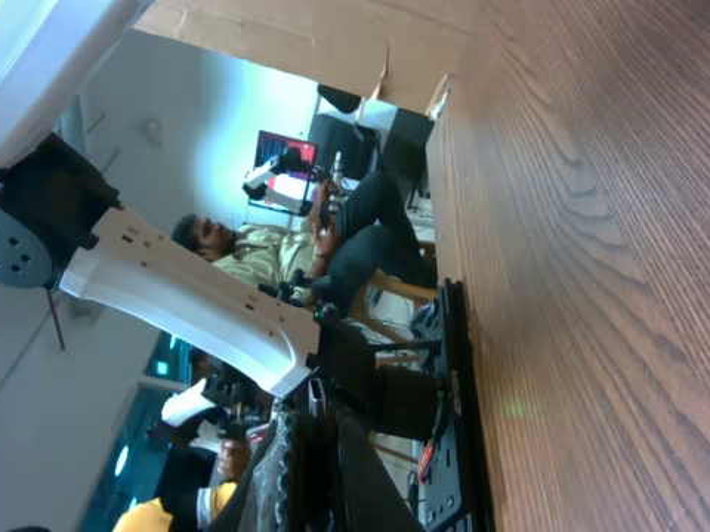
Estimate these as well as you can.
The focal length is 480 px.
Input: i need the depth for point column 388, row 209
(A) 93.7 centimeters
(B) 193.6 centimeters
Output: B
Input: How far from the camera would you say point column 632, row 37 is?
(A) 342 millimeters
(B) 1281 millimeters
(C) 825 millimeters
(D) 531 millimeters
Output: A
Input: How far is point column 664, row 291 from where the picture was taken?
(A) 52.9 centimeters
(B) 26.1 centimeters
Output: B
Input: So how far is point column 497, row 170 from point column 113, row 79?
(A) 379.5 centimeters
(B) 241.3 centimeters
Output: A
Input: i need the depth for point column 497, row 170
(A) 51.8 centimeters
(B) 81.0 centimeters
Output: A
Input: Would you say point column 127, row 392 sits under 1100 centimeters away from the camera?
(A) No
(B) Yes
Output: B
